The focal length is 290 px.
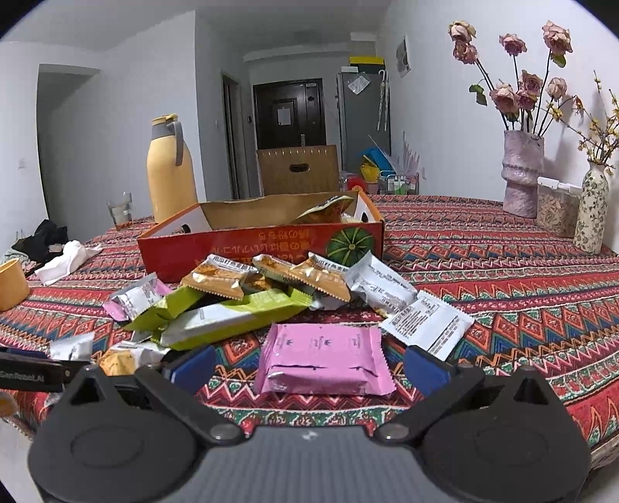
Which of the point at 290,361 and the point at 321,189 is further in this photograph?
the point at 321,189

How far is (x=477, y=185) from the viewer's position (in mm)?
1115

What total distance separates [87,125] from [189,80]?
1561mm

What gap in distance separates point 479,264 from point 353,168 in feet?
9.658

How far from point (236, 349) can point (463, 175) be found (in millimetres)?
1444

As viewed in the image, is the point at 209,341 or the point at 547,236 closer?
the point at 209,341

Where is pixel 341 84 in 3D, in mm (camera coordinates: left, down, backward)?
(-333, -2143, -2637)

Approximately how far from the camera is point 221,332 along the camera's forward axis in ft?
0.797

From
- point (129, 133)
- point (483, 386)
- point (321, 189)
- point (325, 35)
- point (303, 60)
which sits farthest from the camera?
point (303, 60)

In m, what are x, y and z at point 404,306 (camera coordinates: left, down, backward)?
(-0.091, 0.026, -0.267)

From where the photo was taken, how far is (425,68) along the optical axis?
144.1cm

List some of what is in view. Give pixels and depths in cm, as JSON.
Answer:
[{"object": "pink packet", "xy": [322, 358], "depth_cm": 19.7}]

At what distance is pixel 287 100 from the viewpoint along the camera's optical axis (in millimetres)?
4244

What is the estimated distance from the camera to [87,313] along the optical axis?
1.001ft

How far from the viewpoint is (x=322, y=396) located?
189mm

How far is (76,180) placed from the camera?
2709 millimetres

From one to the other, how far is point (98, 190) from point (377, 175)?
332.3 centimetres

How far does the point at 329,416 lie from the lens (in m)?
0.171
